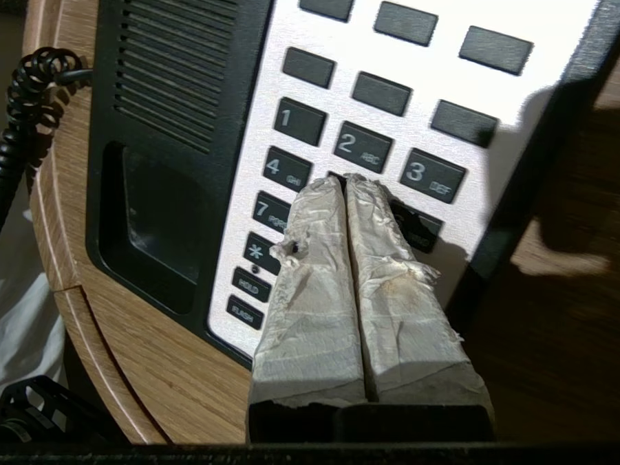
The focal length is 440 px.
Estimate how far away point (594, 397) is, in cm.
13.6
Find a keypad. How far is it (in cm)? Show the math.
Pixel: (361, 146)
Edges: (338, 136), (386, 157)
Apparent size = √((386 - 338)² + (157 - 136)²) = 52 px
True size ≈ 1.4 cm
Distance = focal length × true size / apparent size = 440 × 1.4 / 52 = 11.8 cm
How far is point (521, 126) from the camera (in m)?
0.101
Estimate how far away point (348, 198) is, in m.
0.117
